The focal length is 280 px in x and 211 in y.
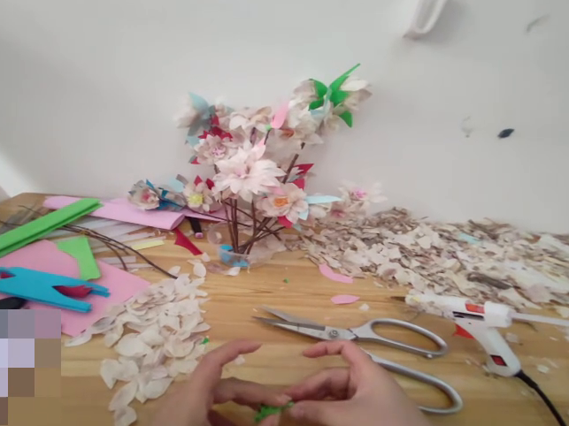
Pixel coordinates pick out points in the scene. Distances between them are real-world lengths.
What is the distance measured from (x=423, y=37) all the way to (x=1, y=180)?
2.583 ft

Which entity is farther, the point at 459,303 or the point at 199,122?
the point at 199,122

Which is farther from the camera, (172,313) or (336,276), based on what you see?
(336,276)

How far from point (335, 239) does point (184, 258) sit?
10.62 inches

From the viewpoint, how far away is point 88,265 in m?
0.355

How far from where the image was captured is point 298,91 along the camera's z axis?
1.406 ft

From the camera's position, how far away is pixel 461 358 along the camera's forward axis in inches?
12.88

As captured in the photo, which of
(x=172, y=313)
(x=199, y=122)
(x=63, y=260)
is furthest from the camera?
(x=199, y=122)

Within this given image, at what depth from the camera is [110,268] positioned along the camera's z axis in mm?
363

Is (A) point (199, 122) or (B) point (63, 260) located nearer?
(B) point (63, 260)

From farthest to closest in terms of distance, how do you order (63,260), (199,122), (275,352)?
(199,122) → (63,260) → (275,352)

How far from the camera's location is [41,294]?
0.969ft

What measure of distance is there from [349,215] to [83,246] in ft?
1.332

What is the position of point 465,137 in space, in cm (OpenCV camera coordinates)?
(31.4, -17.4, 52.8)

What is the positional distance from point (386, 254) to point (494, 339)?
196 mm

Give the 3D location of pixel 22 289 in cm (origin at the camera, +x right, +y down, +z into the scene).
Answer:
(-30.2, 11.8, 29.6)

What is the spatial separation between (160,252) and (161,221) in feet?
0.267

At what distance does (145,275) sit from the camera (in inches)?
14.40

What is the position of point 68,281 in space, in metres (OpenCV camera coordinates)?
(-0.256, 0.108, 0.310)

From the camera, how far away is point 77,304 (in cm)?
29.4

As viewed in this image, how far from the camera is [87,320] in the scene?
0.286 meters

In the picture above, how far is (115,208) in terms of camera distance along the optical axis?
19.51 inches

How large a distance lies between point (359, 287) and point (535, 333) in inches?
9.03
